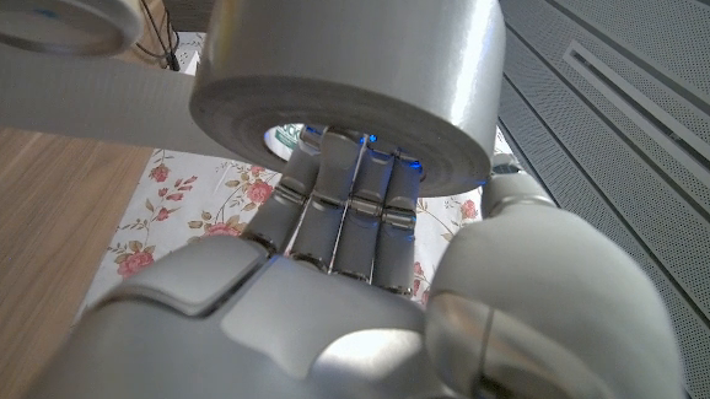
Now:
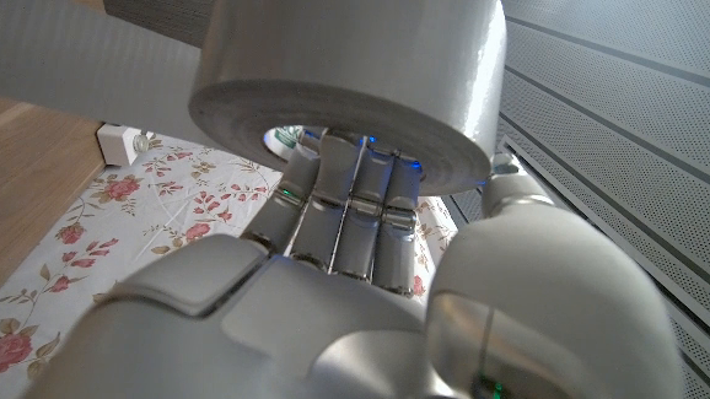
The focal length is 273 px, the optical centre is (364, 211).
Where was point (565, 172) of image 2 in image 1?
[648, 78]
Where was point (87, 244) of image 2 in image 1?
[174, 182]
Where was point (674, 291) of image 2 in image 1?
out of view
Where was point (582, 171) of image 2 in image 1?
[673, 73]
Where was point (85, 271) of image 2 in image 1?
[178, 204]
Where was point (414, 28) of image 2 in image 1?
moved
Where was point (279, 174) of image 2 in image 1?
hidden
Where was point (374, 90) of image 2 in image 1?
moved
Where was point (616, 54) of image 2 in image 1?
out of view
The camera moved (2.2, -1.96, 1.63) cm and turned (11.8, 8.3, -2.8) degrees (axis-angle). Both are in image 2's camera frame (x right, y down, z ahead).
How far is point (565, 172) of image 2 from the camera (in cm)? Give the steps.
Match in image 1: (648, 78)
Lens distortion: small, but non-square pixels can throw off triangulation
Estimated depth ≈ 123.6 cm
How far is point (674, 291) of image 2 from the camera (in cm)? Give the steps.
Match in image 1: out of view, so can't triangulate
Estimated depth ≈ 84.3 cm
